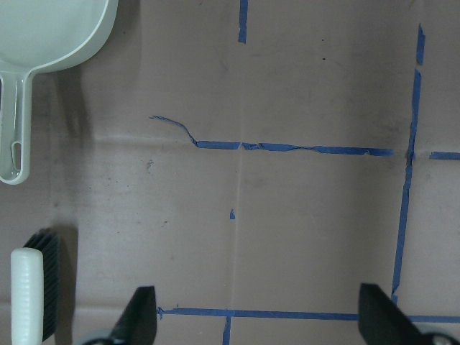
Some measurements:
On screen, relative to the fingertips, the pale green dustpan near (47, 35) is higher.
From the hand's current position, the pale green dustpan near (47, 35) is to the left.
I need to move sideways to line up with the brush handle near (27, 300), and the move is 269 mm left.
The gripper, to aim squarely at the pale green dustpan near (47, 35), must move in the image up.
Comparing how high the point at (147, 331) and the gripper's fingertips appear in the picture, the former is lower.
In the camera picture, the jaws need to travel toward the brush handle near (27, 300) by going down.
